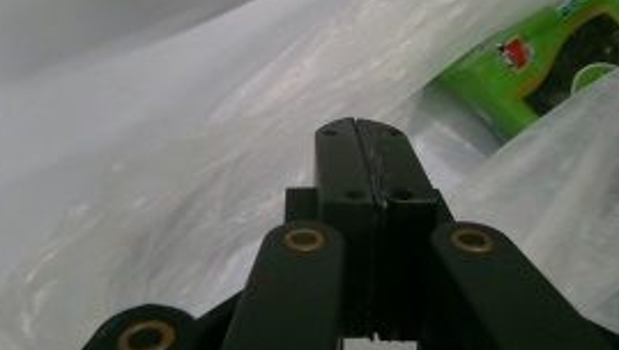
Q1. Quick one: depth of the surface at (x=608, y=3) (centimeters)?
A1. 22.4

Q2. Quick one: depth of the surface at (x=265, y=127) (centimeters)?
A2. 17.8

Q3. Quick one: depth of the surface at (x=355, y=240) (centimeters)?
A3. 8.1

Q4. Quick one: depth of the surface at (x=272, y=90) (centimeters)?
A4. 18.5

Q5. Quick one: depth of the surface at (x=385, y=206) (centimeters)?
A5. 7.9

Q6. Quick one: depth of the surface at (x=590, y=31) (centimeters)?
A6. 21.6

